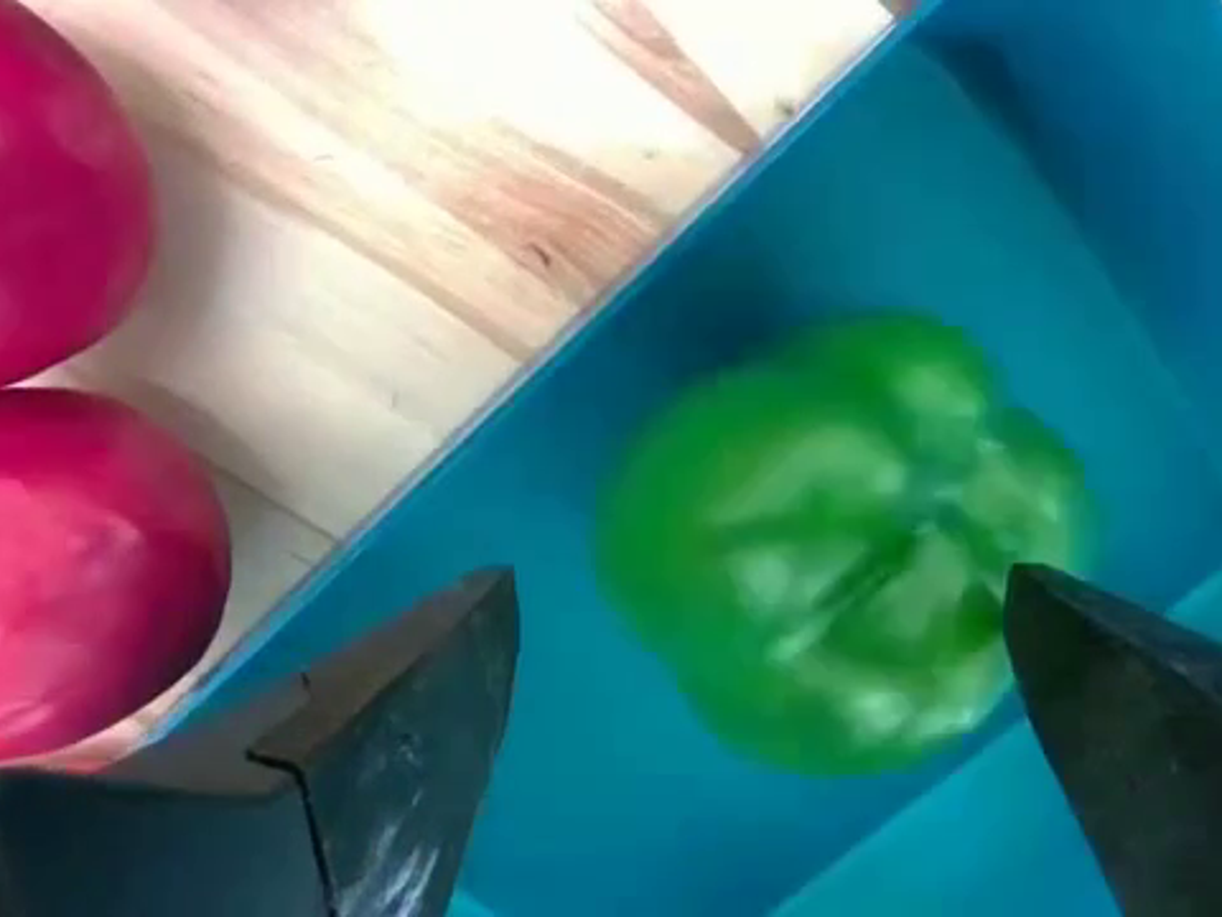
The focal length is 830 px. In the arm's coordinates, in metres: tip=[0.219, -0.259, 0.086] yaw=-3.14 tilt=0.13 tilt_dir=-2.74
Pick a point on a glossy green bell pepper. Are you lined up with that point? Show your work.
Glossy green bell pepper: at (838, 487)
Spot straight below the gripper: (739, 537)
Gap right in the image ≈ 0.016 m
Gap up in the image ≈ 0.008 m
Image right, in the arm's axes = (cos(yaw), sin(yaw)) = (cos(-3.14), sin(-3.14)) = (-1.000, -0.002)
Image up, in the arm's axes = (-sin(yaw), cos(yaw)) = (0.002, -1.000)
Move = gap right × image right + gap up × image up = 0.016 × (-1.000, -0.002) + 0.008 × (0.002, -1.000) = (-0.016, -0.008) m
Target = tip + move = (0.219, -0.259) + (-0.016, -0.008) = (0.203, -0.267) m
Length of the move = √((-0.016)² + (-0.008)²) = 0.018 m
Lined up (within 0.02 m)? 0.018 < 0.02, so yes
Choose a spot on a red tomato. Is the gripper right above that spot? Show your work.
Red tomato: at (47, 546)
Spot straight below the gripper: (739, 537)
Gap right in the image ≈ -0.110 m
Gap up in the image ≈ -0.002 m
Image right, in the arm's axes = (cos(yaw), sin(yaw)) = (cos(-3.14), sin(-3.14)) = (-1.000, -0.002)
Image up, in the arm's axes = (-sin(yaw), cos(yaw)) = (0.002, -1.000)
Move = gap right × image right + gap up × image up = -0.110 × (-1.000, -0.002) + (-0.002) × (0.002, -1.000) = (0.110, 0.002) m
Target = tip + move = (0.219, -0.259) + (0.110, 0.002) = (0.329, -0.257) m
Length of the move = √(0.110² + 0.002²) = 0.110 m
Lined up (within 0.02 m)? 0.110 ≥ 0.02, so no
